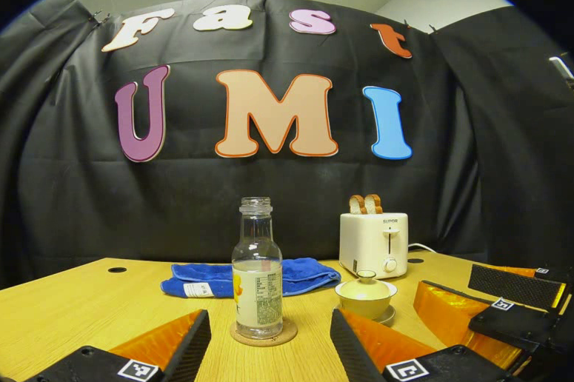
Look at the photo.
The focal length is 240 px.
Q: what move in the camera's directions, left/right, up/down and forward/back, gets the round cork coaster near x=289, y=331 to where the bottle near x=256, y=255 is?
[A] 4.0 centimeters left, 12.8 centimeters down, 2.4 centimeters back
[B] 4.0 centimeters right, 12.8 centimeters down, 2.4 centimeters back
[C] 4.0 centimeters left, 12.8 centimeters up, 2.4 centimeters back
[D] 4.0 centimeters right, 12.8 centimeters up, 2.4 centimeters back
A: C
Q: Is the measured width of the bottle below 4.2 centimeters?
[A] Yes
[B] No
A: B
